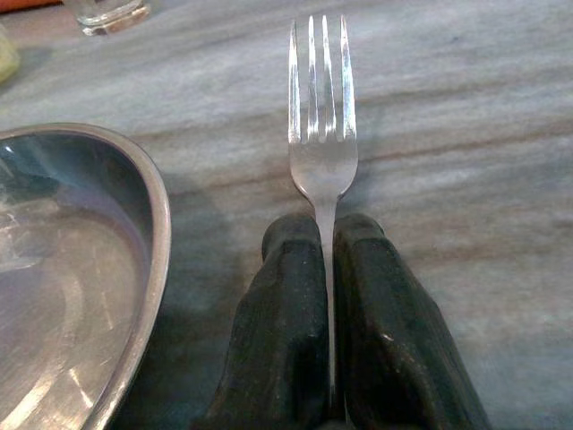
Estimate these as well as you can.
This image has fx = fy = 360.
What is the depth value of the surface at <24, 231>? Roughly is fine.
133 mm

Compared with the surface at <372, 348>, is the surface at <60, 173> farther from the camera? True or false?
true

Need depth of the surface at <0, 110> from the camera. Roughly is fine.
209 mm

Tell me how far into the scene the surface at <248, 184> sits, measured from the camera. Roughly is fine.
125 mm

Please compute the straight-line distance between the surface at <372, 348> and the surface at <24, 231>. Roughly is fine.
133 mm

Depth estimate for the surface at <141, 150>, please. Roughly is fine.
109 mm

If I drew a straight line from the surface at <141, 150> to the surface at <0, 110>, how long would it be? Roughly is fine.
162 mm

